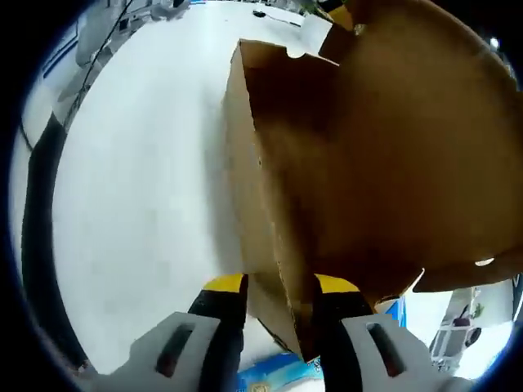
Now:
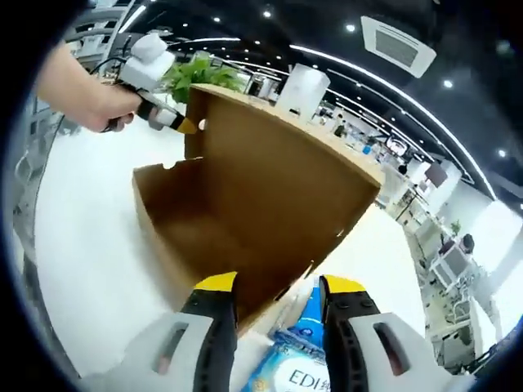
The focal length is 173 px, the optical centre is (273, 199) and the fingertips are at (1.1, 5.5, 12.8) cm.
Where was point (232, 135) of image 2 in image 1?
[396, 54]
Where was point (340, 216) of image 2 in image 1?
[495, 245]
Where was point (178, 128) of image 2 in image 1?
[329, 12]
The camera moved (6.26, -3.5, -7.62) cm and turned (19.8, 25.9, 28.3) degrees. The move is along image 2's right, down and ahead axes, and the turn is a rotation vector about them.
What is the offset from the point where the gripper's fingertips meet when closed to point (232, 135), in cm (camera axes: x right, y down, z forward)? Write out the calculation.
Match in image 1: (396, 54)
Lens distortion: too large to triangulate
Depth ~ 23.7 cm
Right of the camera ~ -6.1 cm
Down from the camera ~ -9.4 cm
From the fingertips = (right, down, depth) - fingertips = (-6.1, -9.4, 23.7) - (1.1, 5.5, 12.8) = (-7.2, -14.9, 10.9) cm
Would closing now pinch that exact spot? no
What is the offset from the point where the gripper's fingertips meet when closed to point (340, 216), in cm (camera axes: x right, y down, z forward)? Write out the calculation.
Match in image 1: (495, 245)
Lens distortion: too large to triangulate
Depth ~ 17.1 cm
Right of the camera ~ 6.9 cm
Down from the camera ~ 1.8 cm
From the fingertips = (right, down, depth) - fingertips = (6.9, 1.8, 17.1) - (1.1, 5.5, 12.8) = (5.8, -3.7, 4.3) cm
Would closing now pinch that exact spot? no
